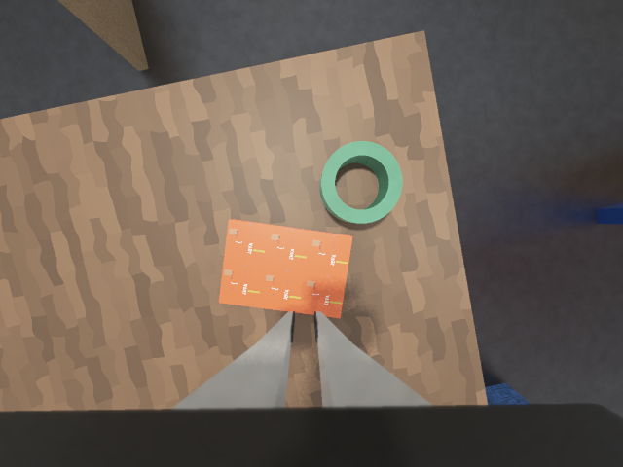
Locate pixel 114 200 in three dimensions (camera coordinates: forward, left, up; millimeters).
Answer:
(375, 311, 51)

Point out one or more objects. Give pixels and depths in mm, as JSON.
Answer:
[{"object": "book", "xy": [284, 269], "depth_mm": 367}]

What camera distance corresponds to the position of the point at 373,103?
1.224ft

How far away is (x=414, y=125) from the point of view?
1.234 feet

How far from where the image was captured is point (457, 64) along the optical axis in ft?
3.936

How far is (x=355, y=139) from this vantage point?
0.376 metres

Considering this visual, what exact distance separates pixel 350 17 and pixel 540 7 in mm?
953

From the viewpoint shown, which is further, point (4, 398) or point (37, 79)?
point (37, 79)

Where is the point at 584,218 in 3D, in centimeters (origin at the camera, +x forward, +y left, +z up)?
(126.4, -145.1, 8.0)

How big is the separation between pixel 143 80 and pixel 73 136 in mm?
1113

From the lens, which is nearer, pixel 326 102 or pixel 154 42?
pixel 326 102

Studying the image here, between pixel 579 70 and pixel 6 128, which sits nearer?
pixel 6 128

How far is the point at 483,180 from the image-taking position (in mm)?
1241

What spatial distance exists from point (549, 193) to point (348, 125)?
148.2 centimetres

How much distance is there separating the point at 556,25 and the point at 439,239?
1.676 m

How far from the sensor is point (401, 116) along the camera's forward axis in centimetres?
37.5

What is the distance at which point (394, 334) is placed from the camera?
39.8 cm

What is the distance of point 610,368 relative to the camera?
132.3 cm
